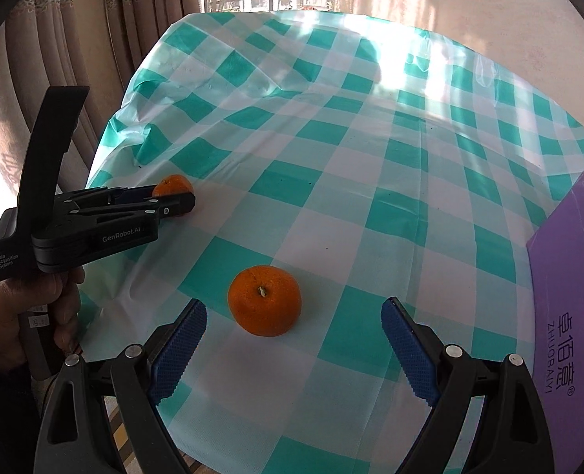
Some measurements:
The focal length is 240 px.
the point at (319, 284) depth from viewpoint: 17.0 cm
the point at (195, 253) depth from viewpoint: 18.9 cm
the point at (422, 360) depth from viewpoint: 6.8 cm
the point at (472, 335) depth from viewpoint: 13.6 cm
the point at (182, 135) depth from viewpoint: 31.1 cm
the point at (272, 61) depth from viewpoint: 37.4 cm
